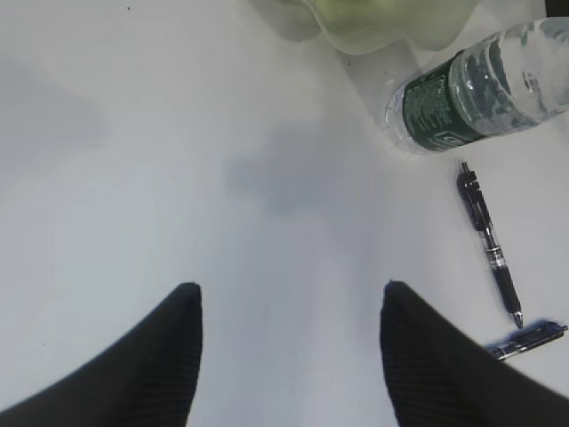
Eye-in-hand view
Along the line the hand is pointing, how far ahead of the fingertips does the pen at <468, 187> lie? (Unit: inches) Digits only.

9.5

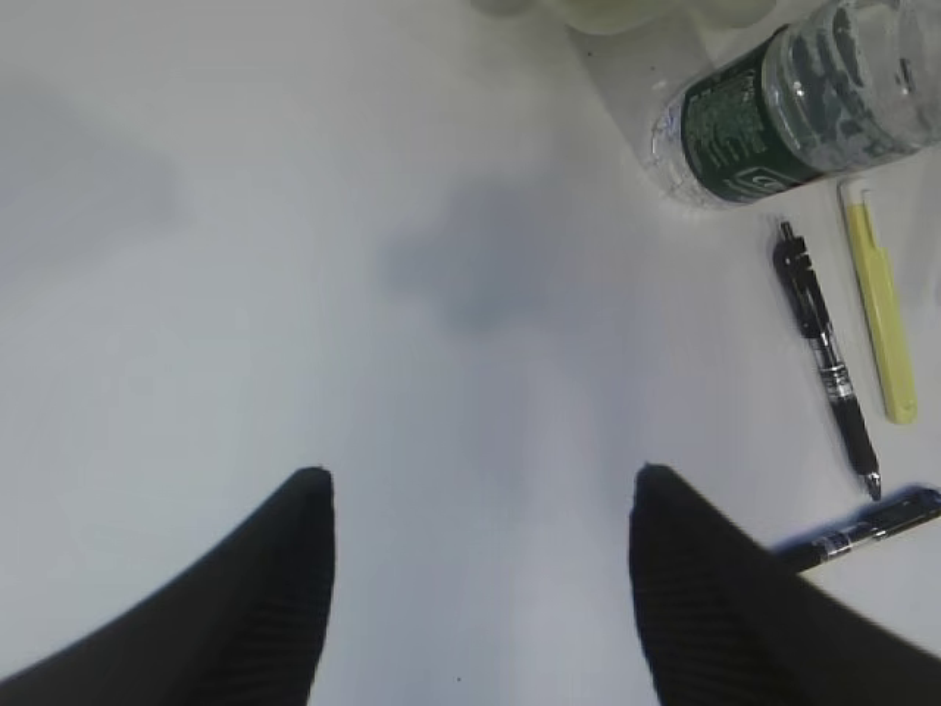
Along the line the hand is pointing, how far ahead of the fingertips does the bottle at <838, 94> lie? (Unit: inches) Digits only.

5.7

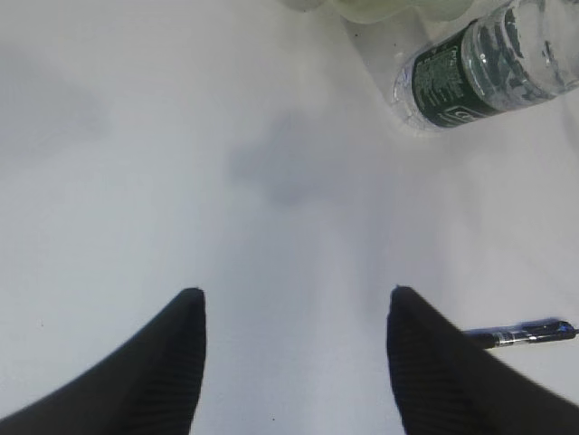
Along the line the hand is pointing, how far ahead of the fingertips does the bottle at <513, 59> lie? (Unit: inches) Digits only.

6.0

